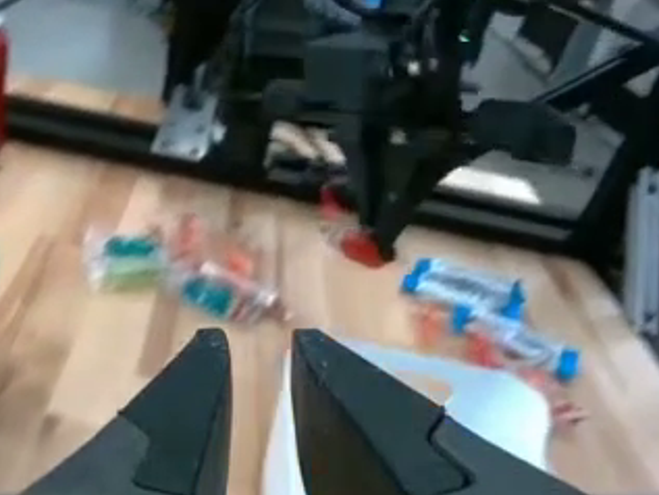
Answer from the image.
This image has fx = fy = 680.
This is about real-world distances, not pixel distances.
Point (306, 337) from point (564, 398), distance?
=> 17.7in.
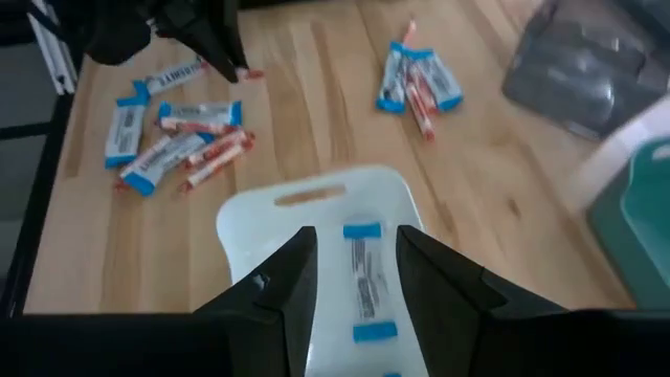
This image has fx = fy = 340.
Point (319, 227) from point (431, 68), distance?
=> 9.2in.
